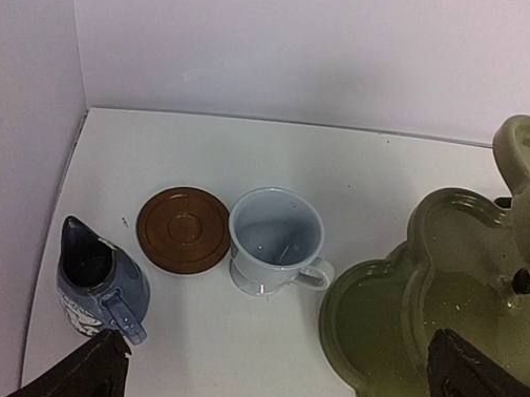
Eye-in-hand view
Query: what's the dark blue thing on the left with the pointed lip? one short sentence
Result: It's a small pitcher with a handle.
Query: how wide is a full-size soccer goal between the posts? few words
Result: 7.32 m (8 yards)
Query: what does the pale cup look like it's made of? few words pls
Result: glazed ceramic
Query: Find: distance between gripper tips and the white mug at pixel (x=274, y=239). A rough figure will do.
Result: 277 millimeters.
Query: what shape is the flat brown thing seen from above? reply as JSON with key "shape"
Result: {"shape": "round"}
